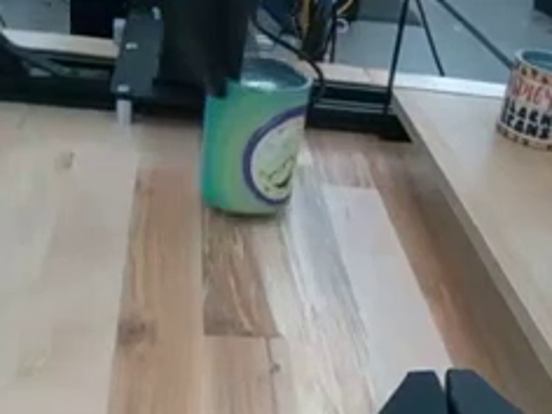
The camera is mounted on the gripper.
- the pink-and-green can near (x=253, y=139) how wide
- approximately 6.5 cm
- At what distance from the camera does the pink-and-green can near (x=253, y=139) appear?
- approximately 47.9 cm
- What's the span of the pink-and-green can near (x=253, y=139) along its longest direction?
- approximately 10.6 cm
